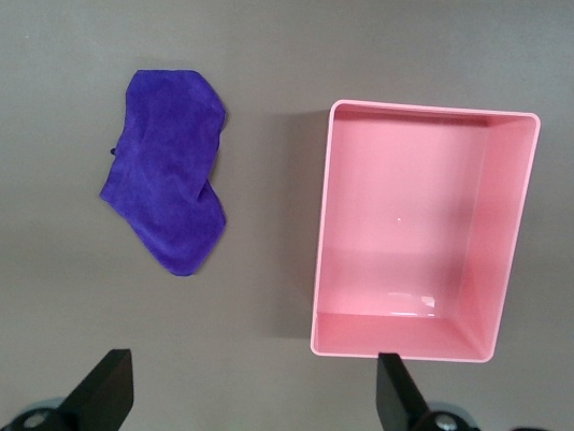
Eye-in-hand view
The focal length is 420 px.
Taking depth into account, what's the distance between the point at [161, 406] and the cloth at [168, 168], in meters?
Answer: Just about 0.390 m.
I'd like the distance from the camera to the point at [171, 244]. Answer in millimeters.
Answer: I'd estimate 591 mm.
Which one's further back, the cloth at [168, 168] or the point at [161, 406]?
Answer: The point at [161, 406] is the more distant one.
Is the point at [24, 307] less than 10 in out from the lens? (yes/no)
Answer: no
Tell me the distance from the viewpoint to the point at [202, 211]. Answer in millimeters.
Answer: I'd say 582 mm.
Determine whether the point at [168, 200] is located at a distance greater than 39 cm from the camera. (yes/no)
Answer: yes
